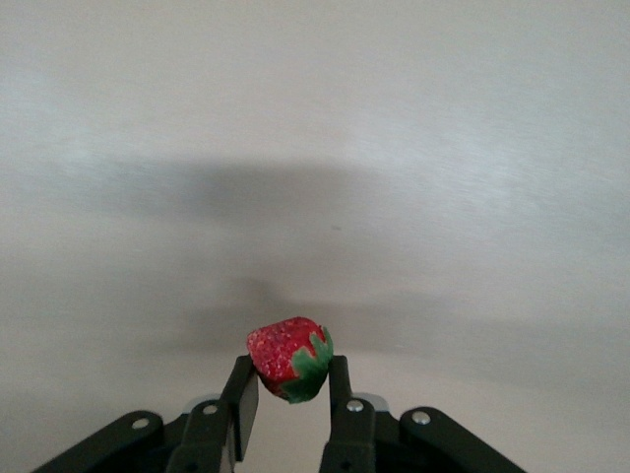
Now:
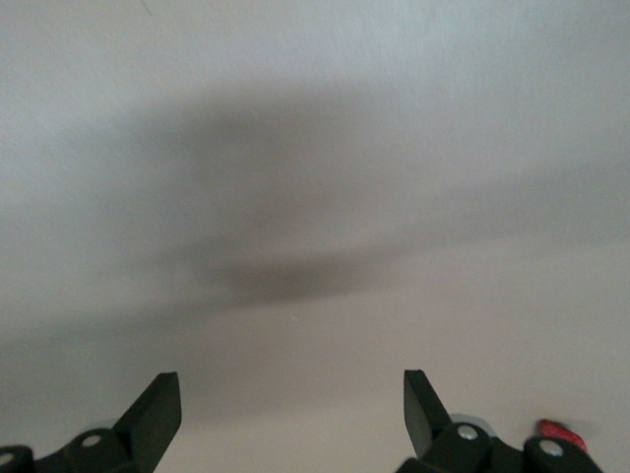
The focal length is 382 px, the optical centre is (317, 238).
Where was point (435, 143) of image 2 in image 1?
[557, 426]
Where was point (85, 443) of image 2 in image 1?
on the gripper
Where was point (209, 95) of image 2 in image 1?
[358, 317]
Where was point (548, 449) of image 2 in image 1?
on the gripper
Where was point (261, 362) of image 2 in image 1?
out of view
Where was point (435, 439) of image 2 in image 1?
on the gripper
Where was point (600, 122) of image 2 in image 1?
out of view
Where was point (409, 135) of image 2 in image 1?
[535, 411]
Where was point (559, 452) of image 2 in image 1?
on the gripper
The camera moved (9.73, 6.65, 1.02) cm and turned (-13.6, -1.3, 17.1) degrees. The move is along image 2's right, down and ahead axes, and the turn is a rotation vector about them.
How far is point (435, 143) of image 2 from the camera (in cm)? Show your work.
In image 1: (557, 426)
Lens distortion: small
Without the rotation = (557, 426) rotated by (13.6, 1.3, -17.1) degrees = (584, 253)
Shift in x = 584 - 435 = 149 px
Pixels from centre = 584 - 317 = 267 px
Depth = (focal length · move right - pixels from centre · move ahead) / shift = (382 · 9.73 - 267 · 1.02) / 149 = (3716.86 - 272.34) / 149 = 3444.52 / 149 = 23.1 cm
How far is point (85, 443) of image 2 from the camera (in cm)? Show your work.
In image 1: it moves with the camera, so can't triangulate
Depth by eye ≈ 10.1 cm
